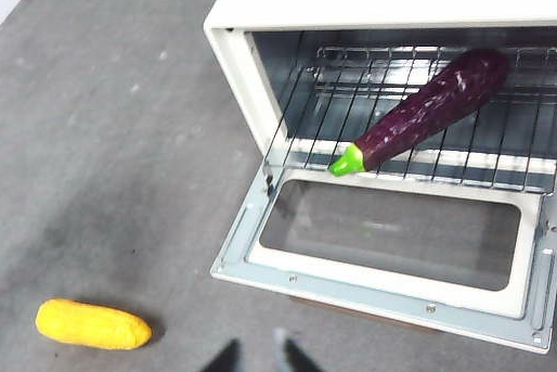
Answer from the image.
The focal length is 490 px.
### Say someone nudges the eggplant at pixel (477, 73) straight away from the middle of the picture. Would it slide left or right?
right

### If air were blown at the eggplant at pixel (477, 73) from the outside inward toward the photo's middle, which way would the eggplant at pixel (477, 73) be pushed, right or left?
left

